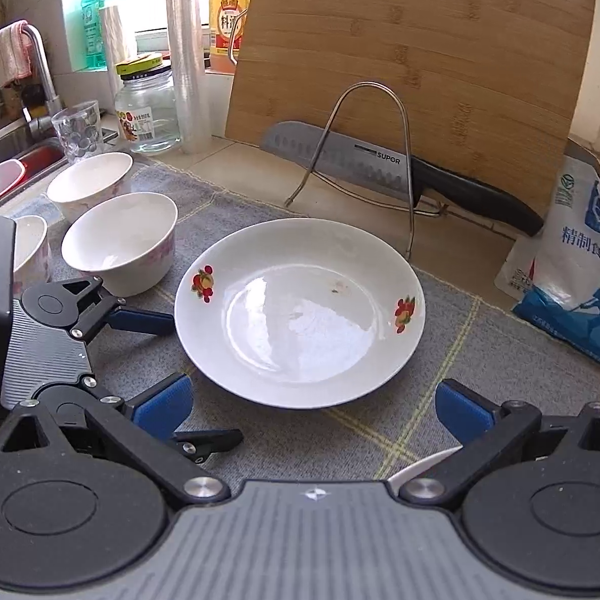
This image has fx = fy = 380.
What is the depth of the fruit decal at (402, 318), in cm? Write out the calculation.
True size ≈ 2.9 cm
Opposite edges: (398, 333), (409, 296)
Apparent size = sqrt((409 - 398)^2 + (333 - 296)^2) = 39 px
Distance = focal length * true size / apparent size = 380 * 2.9 / 39 = 28.3 cm
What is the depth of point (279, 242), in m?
0.327
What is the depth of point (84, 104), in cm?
46.7
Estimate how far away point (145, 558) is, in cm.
3.7
